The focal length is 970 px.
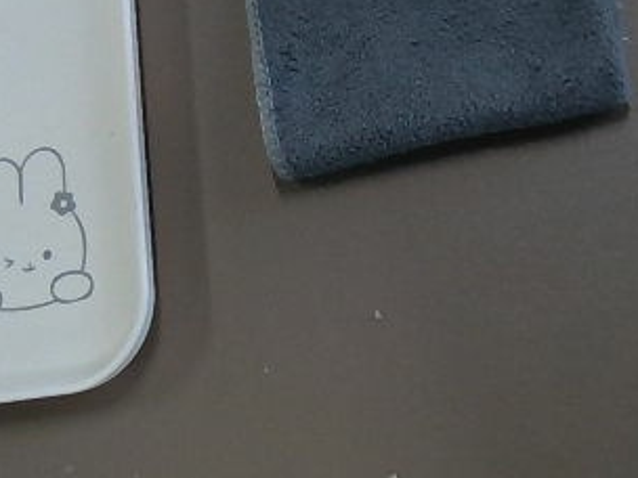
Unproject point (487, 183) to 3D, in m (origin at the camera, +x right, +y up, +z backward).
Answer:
(0.056, 0.018, -0.325)

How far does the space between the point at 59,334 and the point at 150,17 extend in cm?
12.6

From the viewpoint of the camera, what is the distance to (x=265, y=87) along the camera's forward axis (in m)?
0.345

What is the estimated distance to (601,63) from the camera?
30.6cm

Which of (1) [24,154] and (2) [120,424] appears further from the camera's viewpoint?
(1) [24,154]

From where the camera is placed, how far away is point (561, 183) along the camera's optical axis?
1.036 ft

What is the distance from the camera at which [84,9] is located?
1.289ft

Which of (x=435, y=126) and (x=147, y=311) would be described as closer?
(x=435, y=126)

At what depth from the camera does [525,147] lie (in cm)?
32.3

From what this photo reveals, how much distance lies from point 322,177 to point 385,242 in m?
0.034

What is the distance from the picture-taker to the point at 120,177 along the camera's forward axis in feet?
1.220

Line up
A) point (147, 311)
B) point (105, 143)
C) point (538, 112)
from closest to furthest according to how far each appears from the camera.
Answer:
point (538, 112) < point (147, 311) < point (105, 143)

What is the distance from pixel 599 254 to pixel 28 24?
244 millimetres

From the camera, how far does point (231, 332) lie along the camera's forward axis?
13.62 inches

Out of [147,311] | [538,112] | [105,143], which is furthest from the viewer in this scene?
[105,143]

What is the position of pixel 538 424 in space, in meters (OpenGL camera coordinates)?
(0.070, -0.059, -0.303)

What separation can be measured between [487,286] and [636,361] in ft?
0.174

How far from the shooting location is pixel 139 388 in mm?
354

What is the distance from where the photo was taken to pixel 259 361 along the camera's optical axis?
340 millimetres

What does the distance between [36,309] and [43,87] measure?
8.9cm

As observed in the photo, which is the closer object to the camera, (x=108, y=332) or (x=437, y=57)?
(x=437, y=57)

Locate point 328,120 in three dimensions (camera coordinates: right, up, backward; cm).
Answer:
(0.3, 4.0, -33.5)

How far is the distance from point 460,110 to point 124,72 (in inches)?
5.34
